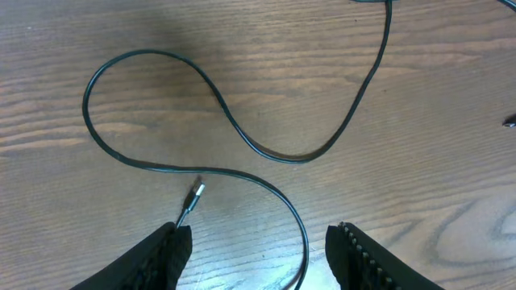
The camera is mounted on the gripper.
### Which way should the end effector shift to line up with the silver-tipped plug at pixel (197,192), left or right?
Left

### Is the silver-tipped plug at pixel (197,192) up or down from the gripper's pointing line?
Down

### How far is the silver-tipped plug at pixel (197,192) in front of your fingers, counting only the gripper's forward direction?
Approx. 6.1 in

